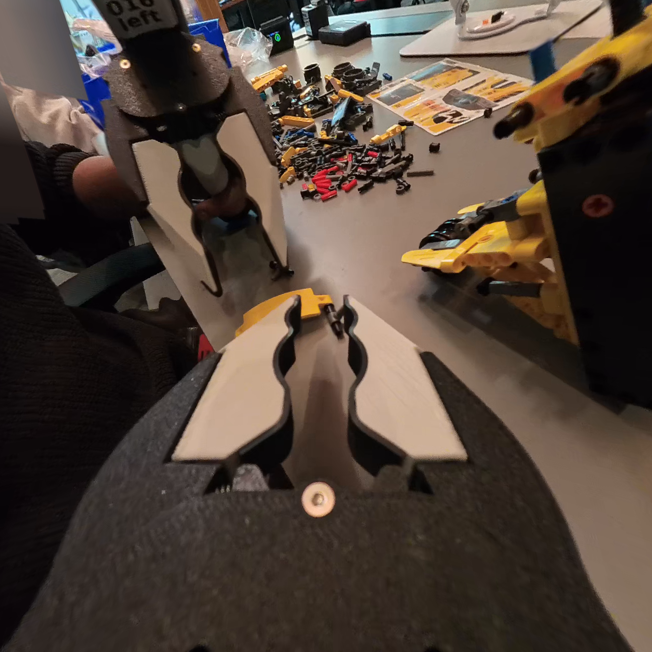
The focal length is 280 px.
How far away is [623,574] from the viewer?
0.305 ft

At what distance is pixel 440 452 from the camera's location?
65 millimetres

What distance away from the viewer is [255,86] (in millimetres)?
500

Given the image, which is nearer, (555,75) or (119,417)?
(555,75)

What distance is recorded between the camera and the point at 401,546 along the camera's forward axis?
1.81 inches

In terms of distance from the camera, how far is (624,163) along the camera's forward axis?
68 millimetres

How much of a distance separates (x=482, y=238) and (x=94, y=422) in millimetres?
280

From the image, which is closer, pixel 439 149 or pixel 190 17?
pixel 439 149

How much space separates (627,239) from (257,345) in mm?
115

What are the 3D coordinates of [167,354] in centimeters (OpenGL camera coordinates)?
(-15.7, -2.9, -27.5)

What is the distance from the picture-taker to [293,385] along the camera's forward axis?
0.165m

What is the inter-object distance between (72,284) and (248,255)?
35.6cm

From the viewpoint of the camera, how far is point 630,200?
7.1 centimetres

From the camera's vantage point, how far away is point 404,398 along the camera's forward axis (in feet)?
0.256

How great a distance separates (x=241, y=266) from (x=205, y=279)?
79 mm

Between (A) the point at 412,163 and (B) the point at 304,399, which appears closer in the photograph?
(B) the point at 304,399

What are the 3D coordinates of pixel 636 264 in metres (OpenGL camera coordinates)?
(0.089, 0.018, -0.079)
